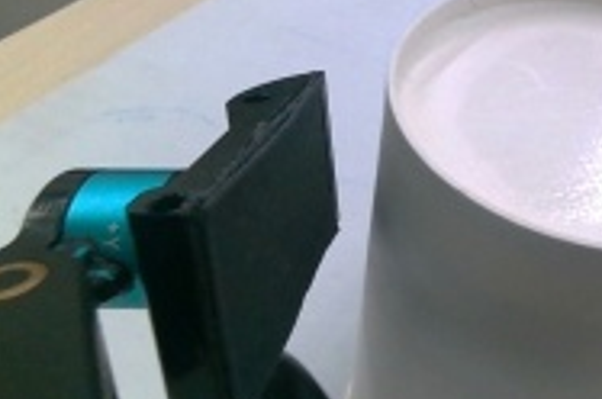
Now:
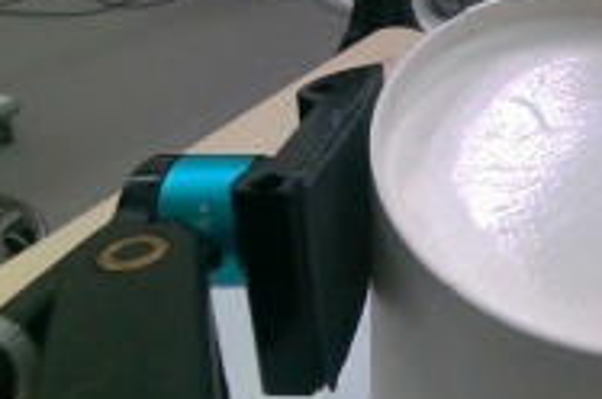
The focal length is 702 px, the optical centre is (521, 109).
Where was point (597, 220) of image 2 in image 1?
moved
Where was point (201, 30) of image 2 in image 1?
out of view
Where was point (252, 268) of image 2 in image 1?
on the gripper
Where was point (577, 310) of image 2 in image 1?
moved
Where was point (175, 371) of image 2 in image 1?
on the gripper
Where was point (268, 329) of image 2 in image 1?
on the gripper
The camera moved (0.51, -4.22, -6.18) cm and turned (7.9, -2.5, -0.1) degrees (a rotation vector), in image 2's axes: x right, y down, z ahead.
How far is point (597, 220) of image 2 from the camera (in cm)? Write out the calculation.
In image 1: it moved, so can't triangulate
Depth ≈ 7.7 cm
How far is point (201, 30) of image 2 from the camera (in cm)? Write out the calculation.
In image 1: out of view, so can't triangulate
Depth ≈ 187.4 cm
